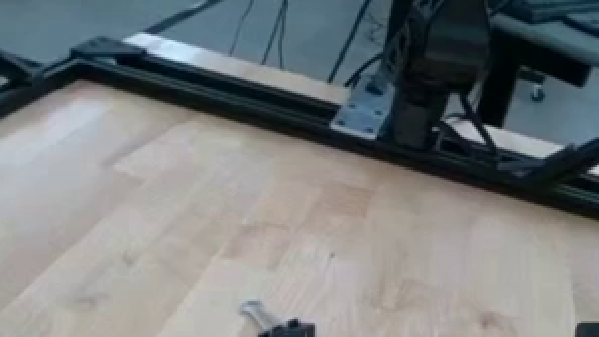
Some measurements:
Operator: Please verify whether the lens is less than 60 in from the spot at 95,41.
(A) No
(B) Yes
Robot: (B)
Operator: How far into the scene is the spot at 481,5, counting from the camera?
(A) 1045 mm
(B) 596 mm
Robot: (B)
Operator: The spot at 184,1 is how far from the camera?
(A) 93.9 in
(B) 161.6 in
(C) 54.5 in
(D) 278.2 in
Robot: (B)
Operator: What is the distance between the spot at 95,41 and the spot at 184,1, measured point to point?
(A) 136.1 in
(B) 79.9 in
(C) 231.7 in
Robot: (A)
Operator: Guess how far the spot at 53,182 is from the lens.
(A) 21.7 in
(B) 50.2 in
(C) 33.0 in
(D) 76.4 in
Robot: (A)
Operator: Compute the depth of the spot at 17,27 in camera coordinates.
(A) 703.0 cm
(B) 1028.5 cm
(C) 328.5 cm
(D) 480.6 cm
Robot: (C)
